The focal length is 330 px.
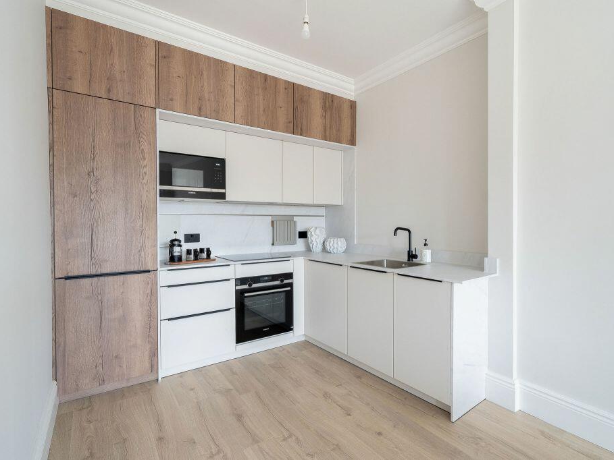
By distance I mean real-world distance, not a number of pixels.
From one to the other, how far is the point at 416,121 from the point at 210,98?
1832 millimetres

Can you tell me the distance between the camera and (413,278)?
86.6 inches

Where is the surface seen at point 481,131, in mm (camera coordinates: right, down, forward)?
(1351, -759, 2476)

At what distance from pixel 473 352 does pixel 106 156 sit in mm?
2829

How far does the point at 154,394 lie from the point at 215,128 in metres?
2.17

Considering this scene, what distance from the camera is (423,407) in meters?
2.11

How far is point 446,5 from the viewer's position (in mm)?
2359

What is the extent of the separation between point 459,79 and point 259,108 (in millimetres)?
1728

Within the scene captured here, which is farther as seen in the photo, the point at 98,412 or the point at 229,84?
the point at 229,84

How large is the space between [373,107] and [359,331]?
2307 millimetres

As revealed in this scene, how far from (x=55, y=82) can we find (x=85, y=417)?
2.14m

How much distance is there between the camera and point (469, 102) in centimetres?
256

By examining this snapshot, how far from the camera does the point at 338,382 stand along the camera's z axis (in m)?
2.47

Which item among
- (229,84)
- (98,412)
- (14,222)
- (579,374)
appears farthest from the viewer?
(229,84)

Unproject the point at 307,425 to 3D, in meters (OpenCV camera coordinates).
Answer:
(0.01, 1.18, 1.97)

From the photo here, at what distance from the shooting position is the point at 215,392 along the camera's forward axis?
2.37 m

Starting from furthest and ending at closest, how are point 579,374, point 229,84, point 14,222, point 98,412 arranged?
point 229,84, point 98,412, point 579,374, point 14,222

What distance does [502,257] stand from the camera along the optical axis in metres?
2.15

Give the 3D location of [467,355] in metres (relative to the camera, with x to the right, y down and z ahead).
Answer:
(1.02, 0.80, 2.05)

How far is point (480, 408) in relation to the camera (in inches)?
82.7

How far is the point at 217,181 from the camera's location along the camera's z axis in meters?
2.88

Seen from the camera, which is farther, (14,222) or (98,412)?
(98,412)
